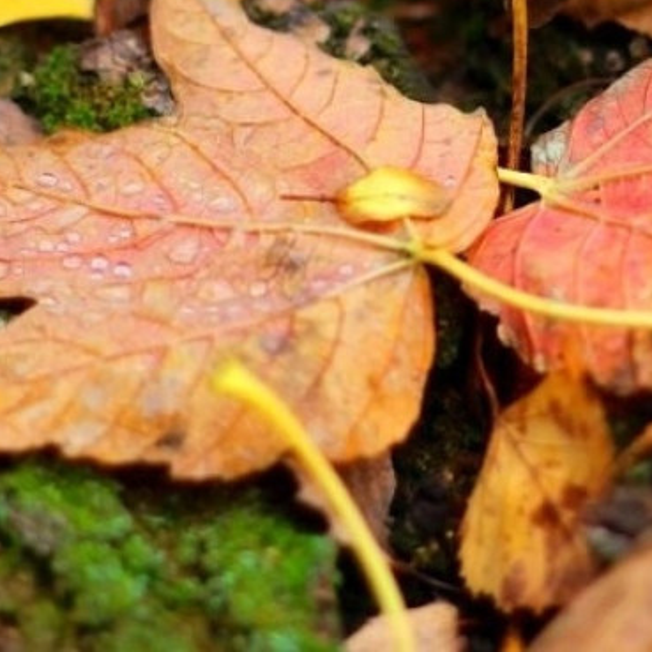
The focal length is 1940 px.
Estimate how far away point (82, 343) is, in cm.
28.9
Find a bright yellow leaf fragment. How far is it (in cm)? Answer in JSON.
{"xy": [538, 497], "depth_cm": 28.6}
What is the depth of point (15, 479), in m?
0.29
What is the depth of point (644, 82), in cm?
32.4
